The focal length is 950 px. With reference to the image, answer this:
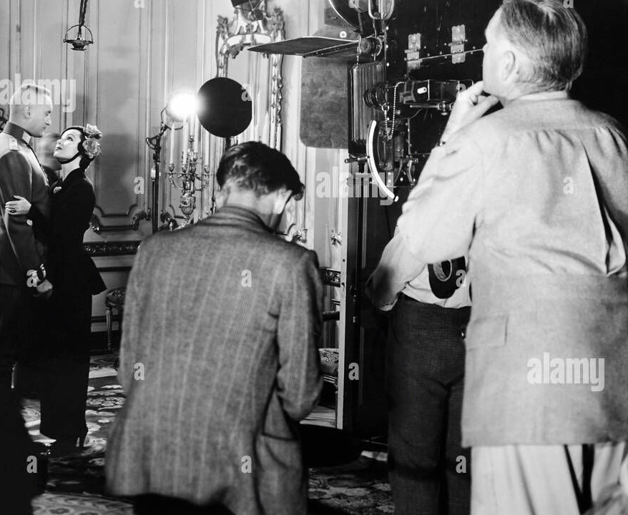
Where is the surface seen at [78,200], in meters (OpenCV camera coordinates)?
(-1.09, -0.27, 4.46)

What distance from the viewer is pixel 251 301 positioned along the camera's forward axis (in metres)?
2.12

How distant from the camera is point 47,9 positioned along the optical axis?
7016 mm

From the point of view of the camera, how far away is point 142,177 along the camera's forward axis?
731 centimetres

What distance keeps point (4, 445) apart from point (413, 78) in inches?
64.2

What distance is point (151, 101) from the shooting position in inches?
286

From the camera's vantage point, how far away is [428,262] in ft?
6.97

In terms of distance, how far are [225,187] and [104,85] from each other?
5176 millimetres

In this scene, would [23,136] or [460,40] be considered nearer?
[460,40]

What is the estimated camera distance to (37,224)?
4376mm

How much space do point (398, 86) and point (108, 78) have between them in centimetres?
459

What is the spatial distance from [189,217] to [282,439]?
5.02m

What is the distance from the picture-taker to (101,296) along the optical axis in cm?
725

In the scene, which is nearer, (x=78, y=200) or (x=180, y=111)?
(x=78, y=200)

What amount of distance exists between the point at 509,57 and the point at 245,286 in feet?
2.52

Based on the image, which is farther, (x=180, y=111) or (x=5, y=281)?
(x=180, y=111)

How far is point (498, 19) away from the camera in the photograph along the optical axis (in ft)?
6.79

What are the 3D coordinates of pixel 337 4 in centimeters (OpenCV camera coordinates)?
(10, -101, 375)

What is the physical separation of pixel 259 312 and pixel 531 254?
0.61m

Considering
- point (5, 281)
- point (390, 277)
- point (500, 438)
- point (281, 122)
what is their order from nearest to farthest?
point (500, 438), point (390, 277), point (5, 281), point (281, 122)

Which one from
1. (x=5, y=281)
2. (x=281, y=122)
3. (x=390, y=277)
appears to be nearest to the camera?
(x=390, y=277)

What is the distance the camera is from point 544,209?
1972mm

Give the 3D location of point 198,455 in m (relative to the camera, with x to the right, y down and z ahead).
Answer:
(-0.26, 0.44, 2.15)
